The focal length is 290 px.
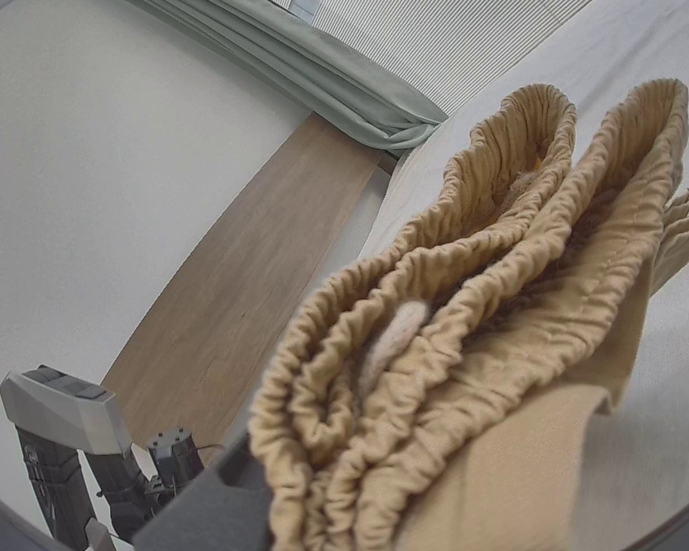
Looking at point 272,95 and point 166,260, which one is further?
point 272,95

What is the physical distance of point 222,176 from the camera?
1024 millimetres

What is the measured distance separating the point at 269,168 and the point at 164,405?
2.952 ft

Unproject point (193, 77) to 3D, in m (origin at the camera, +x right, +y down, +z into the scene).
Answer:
(-0.704, -0.878, 1.058)

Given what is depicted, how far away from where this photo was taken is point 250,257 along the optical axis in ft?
3.19

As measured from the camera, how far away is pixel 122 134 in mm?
886

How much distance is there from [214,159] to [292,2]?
81.1 centimetres

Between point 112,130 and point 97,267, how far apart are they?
1.826 ft

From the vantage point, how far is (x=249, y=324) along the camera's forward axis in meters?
0.92

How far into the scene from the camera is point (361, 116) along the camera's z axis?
113.5 centimetres

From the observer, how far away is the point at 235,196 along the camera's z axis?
1.03m

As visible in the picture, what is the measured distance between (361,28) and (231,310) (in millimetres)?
1221

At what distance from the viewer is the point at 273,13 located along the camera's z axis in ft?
2.90

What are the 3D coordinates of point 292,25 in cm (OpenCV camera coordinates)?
(-21.6, -99.5, 91.1)

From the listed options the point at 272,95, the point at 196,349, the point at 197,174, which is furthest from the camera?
the point at 272,95

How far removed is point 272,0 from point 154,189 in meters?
1.02

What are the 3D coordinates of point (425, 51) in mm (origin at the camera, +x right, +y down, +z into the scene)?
(332, -891, 945)

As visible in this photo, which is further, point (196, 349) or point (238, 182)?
point (238, 182)

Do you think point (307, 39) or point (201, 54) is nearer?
point (307, 39)

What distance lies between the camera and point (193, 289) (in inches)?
34.53

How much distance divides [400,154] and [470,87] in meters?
0.45

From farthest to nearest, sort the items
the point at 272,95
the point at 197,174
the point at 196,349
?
1. the point at 272,95
2. the point at 197,174
3. the point at 196,349

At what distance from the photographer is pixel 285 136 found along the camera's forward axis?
117.0 centimetres
